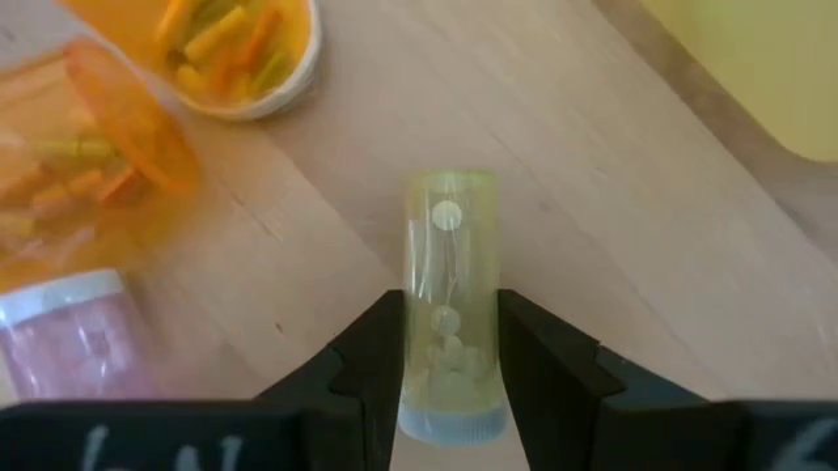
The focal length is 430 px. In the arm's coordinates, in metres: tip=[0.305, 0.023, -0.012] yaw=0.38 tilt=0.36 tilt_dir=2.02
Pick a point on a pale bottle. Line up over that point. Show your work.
Pale bottle: at (448, 301)
Going straight down, the gripper lands at: (458, 308)
Offset right in the image ≈ -0.003 m
Offset up in the image ≈ 0.003 m
Image right, in the arm's axes = (cos(yaw), sin(yaw)) = (cos(0.38), sin(0.38)) = (0.929, 0.371)
Image up, in the arm's axes = (-sin(yaw), cos(yaw)) = (-0.371, 0.929)
Move = offset right · image right + offset up · image up = -0.003 · (0.929, 0.371) + 0.003 · (-0.371, 0.929) = (-0.004, 0.002) m
Goal = tip + move = (0.305, 0.023) + (-0.004, 0.002) = (0.301, 0.025) m
Length of the move = √((-0.004)² + 0.002²) = 0.004 m
Lined up before moving (within 0.02 m)? 0.004 < 0.02, so yes
